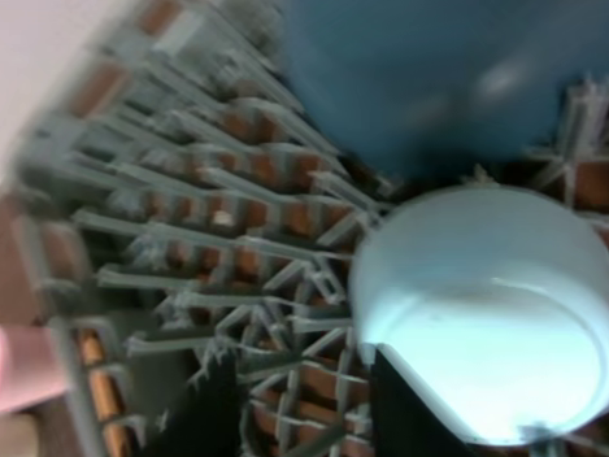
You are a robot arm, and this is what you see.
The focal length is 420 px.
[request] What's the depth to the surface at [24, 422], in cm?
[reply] 41.9
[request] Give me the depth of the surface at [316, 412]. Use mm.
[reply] 297
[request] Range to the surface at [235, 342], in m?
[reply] 0.330
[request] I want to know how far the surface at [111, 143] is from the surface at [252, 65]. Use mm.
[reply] 162
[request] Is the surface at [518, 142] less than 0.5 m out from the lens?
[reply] yes
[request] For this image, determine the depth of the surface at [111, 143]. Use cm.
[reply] 40.3
